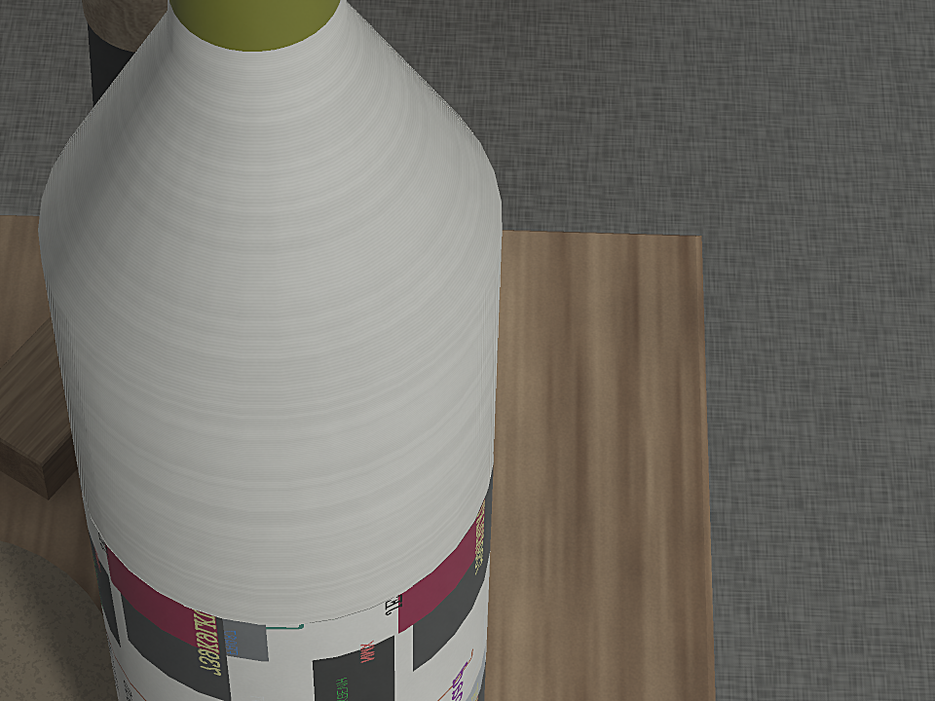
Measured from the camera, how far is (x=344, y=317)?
50.3 centimetres

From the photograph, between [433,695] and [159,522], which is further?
[433,695]

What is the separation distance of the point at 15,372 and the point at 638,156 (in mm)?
1339

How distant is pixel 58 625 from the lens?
29.23 inches

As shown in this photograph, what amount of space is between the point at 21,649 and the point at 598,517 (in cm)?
16.0

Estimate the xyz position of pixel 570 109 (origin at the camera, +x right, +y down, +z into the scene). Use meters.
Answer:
(0.077, -0.181, 2.108)

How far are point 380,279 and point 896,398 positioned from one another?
1.485 m

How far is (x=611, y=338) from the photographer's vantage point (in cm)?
80.6

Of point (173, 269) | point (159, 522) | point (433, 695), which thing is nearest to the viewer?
point (173, 269)

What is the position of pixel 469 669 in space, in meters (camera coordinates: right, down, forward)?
(0.001, 0.072, 0.634)

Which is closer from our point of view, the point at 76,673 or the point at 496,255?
the point at 496,255

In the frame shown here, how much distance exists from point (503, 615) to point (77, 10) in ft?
4.857

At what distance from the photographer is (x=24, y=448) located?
760 millimetres

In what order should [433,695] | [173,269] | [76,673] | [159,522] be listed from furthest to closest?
[76,673] > [433,695] > [159,522] > [173,269]

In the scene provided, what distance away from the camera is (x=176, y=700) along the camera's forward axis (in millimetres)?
609

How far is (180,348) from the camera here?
1.655ft

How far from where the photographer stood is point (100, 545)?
0.587m

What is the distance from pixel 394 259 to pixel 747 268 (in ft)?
5.027

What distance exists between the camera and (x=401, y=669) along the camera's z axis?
0.599 m

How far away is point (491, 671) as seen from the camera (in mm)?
741

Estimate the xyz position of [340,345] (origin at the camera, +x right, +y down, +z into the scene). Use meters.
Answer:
(-0.023, -0.001, 0.505)

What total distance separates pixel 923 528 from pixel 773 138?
0.352m

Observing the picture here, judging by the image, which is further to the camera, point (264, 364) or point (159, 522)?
point (159, 522)
